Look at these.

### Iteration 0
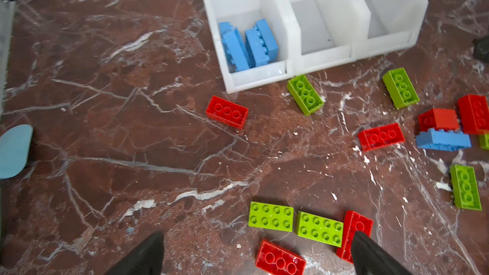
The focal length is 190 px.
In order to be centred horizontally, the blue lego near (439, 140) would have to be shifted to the left.
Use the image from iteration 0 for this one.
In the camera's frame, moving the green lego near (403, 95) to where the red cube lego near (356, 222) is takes 11.4 cm left, 18.6 cm down and 5.9 cm back.

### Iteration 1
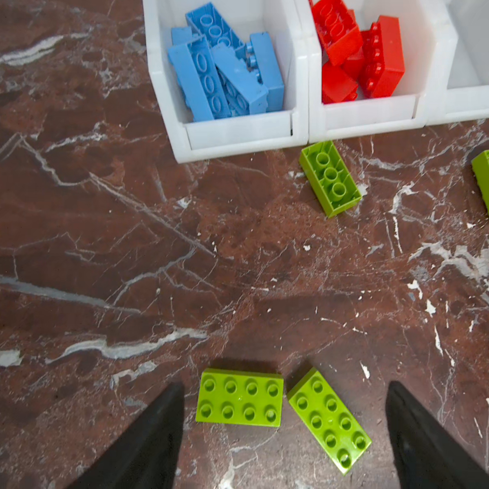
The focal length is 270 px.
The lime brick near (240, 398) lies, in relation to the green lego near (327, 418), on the left side of it in the image.
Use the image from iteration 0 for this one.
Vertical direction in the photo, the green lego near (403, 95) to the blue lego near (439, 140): down.
